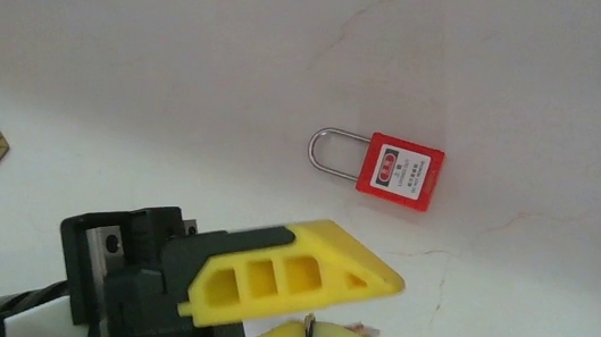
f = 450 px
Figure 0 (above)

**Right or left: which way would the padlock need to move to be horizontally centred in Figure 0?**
left

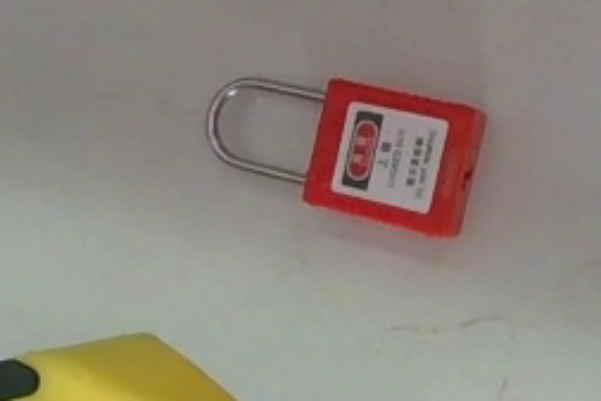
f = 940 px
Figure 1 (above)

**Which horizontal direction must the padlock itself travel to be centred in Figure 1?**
left

